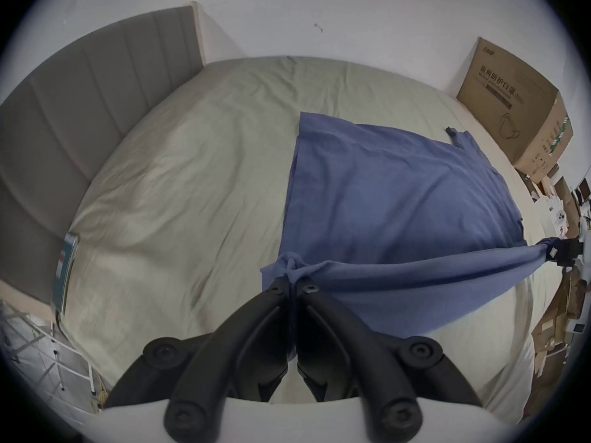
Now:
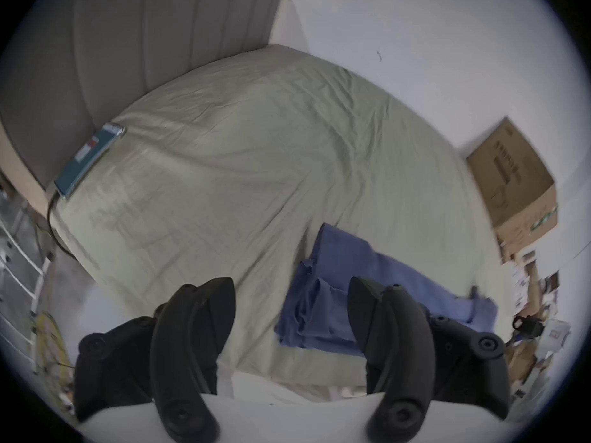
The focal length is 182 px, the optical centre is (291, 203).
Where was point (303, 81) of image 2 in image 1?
[233, 94]
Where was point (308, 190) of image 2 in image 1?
[234, 253]
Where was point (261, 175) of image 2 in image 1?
[180, 252]
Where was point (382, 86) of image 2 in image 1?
[335, 57]
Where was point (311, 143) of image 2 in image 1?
[236, 179]
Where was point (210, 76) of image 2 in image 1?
[138, 138]
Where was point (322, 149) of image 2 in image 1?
[252, 180]
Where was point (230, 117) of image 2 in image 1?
[150, 186]
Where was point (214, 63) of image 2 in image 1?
[144, 119]
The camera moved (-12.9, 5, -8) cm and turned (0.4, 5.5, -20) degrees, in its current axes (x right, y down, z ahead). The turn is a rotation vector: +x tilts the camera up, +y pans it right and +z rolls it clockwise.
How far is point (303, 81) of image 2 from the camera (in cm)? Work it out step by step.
In image 1: (233, 94)
Lens distortion: too large to triangulate
Depth ≈ 50.3 cm
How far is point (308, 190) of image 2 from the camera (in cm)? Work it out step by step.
In image 1: (234, 253)
Lens distortion: small
Corrected for the turn = (234, 253) rotated by (-0.4, -5.5, 20) degrees = (200, 230)
Parallax in x = 200 − 308 = -108 px
Pixels from centre = 200 − 291 = -91 px
Depth = (focal length × move right − pixels from centre × move ahead) ÷ parallax = (182 × (-12.9) − (-91) × (-8)) ÷ (-108) = (-2347.8 − 728) ÷ (-108) = -3075.8 ÷ (-108) = 28.5 cm
